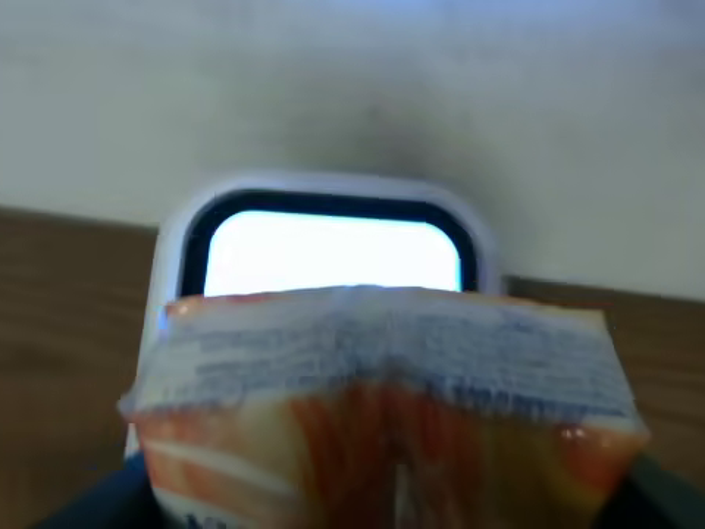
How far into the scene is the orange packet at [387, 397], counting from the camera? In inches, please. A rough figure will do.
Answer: about 2 in
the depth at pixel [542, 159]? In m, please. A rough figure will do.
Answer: about 0.21 m
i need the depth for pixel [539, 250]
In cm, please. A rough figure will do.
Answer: about 22 cm
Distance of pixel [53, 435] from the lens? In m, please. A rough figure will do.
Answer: about 0.17 m
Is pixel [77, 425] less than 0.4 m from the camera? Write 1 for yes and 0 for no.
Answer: 1
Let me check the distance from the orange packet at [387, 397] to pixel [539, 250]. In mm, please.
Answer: about 182 mm
